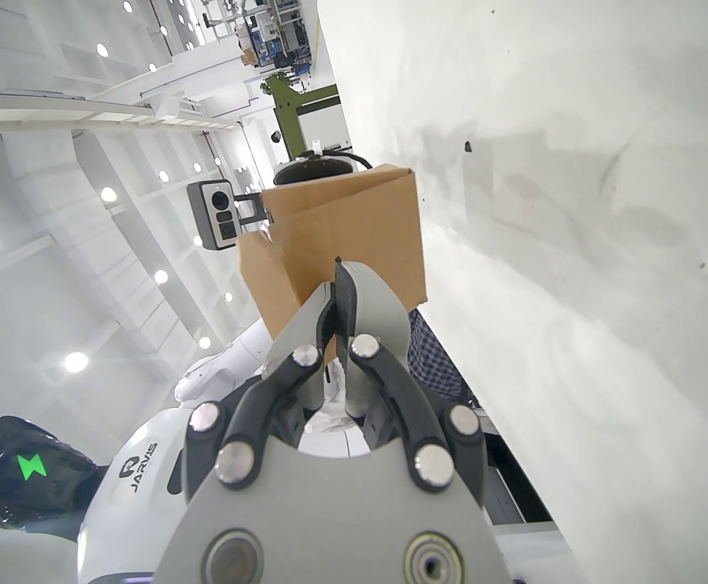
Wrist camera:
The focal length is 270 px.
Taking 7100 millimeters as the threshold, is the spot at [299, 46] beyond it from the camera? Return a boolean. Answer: False
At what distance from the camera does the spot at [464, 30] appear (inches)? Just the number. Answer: 5.5
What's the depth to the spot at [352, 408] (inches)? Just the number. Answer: 3.6
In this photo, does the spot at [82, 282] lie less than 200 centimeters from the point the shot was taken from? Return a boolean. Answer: False
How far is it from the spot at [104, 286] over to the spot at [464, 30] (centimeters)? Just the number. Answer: 499.5
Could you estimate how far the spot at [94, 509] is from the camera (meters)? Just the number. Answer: 0.324
